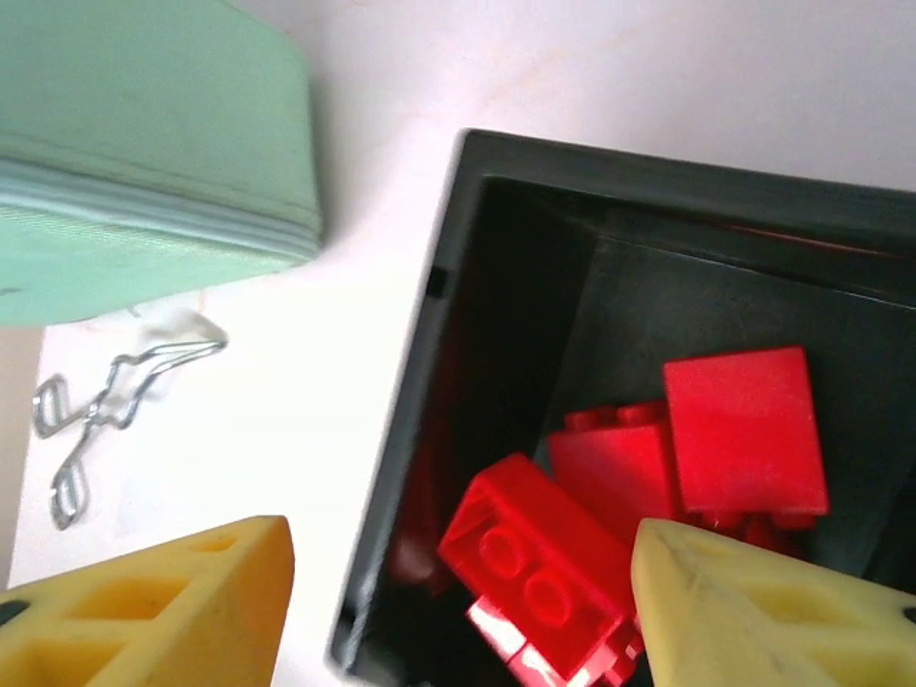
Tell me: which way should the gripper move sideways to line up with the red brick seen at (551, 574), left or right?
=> right
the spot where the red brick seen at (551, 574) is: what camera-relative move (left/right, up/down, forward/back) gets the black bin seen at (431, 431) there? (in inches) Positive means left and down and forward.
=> [-1.2, 1.4, 0.0]
